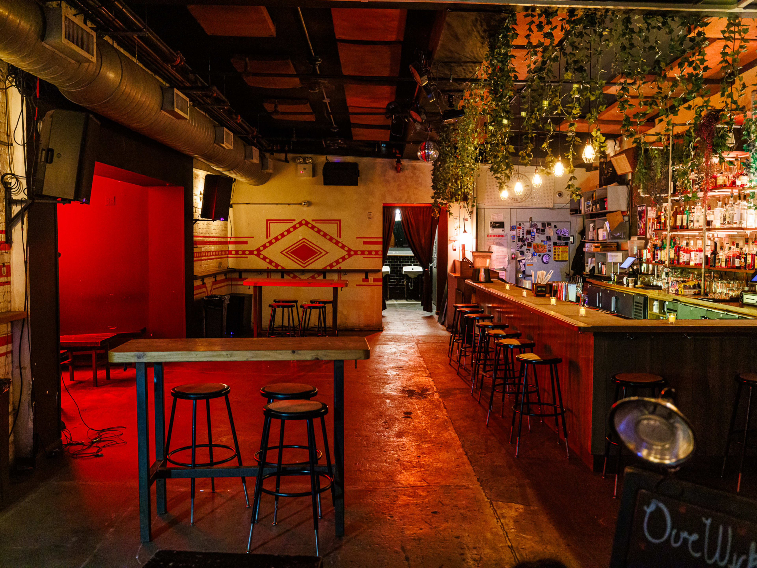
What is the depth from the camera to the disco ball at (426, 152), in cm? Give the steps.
Edges: (428, 140), (428, 162)
Actual span parallel to the image plane ≈ 25.0 cm
Apparent span = 162 - 140 = 22 px
Focal length ≈ 520 px
Depth = focal length * actual span / apparent span = 520 * 25.0 / 22 = 590.9 cm
